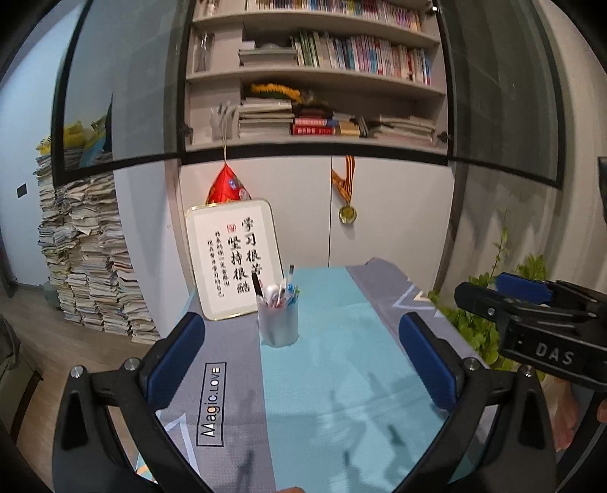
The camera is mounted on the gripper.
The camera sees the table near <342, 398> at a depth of 11.6 inches.
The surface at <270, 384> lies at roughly 12.6 inches from the camera.
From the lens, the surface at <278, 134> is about 28.9 inches away.
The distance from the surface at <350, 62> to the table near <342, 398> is 42.4 inches.
